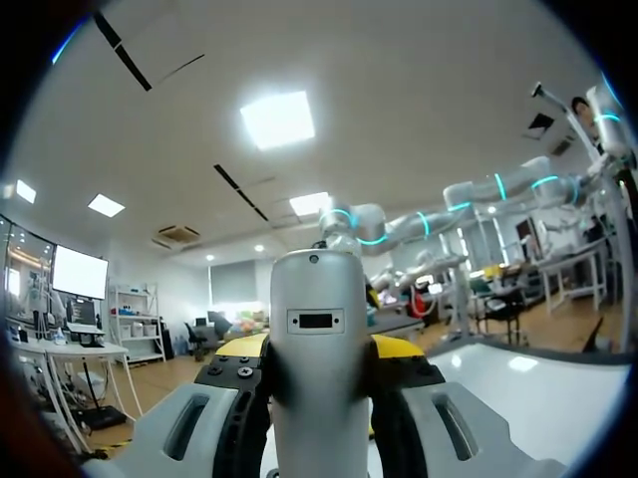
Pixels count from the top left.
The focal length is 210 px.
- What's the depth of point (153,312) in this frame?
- I'd say 11.1ft.
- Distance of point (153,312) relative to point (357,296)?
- It comes to 17.2ft.
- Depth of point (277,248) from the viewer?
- 16.4ft, roughly.
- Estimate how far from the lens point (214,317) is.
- That's 15.0ft.
